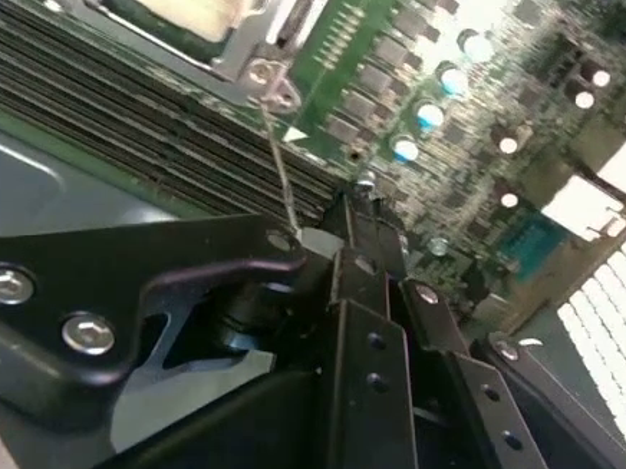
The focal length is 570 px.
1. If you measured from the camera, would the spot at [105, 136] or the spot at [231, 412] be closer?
the spot at [231, 412]
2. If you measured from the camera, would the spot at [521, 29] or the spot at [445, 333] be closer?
the spot at [445, 333]
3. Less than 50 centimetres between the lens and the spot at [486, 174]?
yes
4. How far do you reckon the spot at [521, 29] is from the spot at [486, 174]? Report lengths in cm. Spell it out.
five centimetres
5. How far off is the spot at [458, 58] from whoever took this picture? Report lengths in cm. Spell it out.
nineteen centimetres
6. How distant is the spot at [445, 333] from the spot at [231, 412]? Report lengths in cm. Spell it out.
five centimetres
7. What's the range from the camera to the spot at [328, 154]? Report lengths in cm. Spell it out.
twenty-one centimetres
